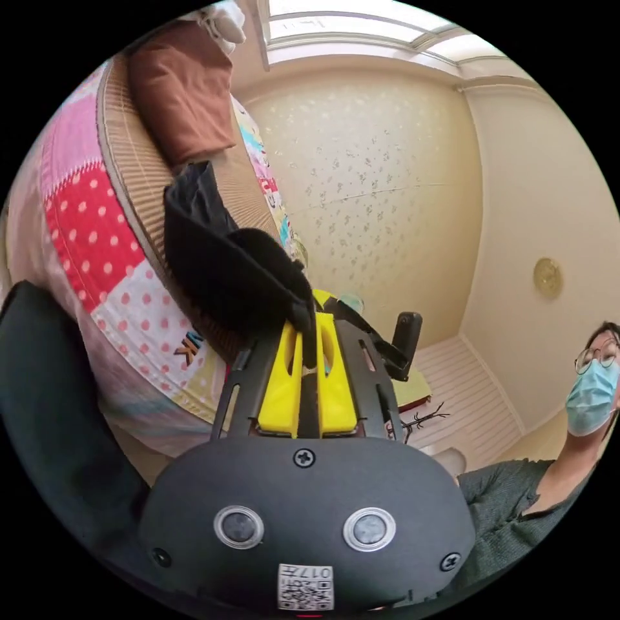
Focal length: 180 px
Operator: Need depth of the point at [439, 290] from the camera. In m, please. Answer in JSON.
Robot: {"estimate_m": 2.03}
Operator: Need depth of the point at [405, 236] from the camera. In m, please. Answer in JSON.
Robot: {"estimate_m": 1.62}
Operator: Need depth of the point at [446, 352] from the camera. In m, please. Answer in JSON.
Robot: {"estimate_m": 2.50}
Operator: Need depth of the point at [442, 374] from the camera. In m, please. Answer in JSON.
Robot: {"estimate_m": 2.29}
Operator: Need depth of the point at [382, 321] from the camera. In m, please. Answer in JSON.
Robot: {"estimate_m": 2.28}
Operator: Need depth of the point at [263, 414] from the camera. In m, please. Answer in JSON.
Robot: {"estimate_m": 0.06}
